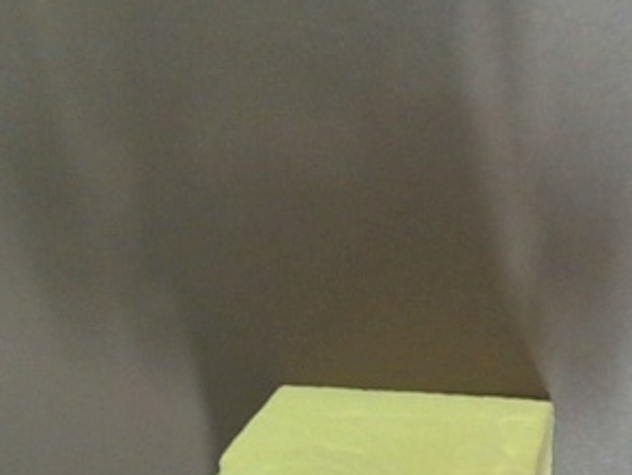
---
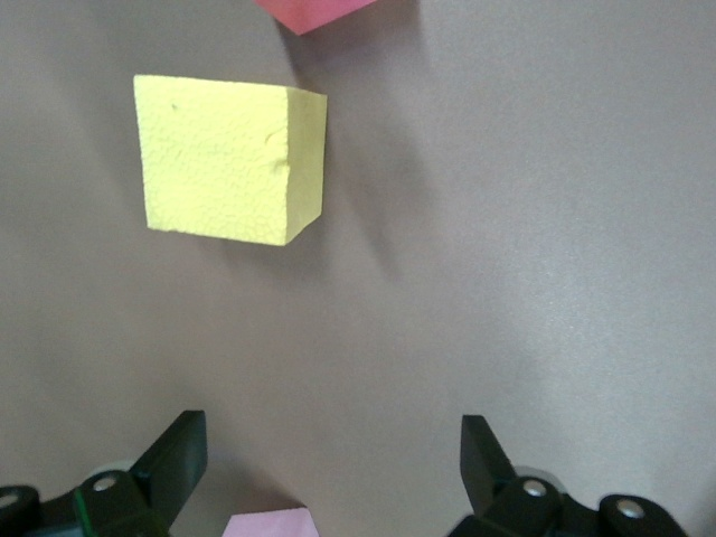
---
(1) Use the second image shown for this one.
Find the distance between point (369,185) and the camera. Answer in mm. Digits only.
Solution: 220
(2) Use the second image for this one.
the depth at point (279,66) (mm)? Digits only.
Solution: 207
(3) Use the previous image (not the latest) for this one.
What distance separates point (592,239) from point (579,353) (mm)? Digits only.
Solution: 24
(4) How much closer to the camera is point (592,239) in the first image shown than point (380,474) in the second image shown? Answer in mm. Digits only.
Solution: 123
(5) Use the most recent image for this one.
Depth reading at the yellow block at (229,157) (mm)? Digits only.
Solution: 161
